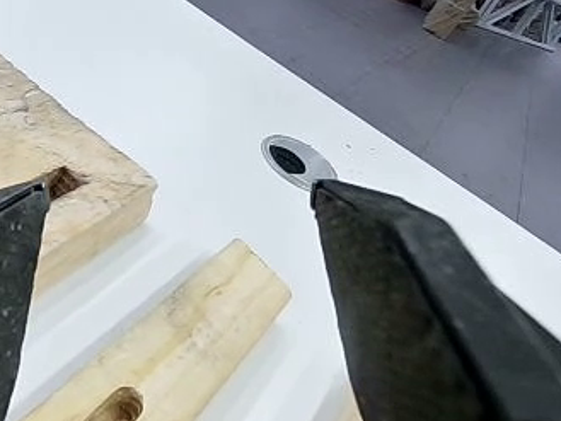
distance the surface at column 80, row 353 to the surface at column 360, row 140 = 30.4cm.
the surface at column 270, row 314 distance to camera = 21.4cm.
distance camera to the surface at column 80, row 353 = 18.2cm.
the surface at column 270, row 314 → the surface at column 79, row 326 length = 7.5cm.
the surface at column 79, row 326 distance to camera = 18.9cm.
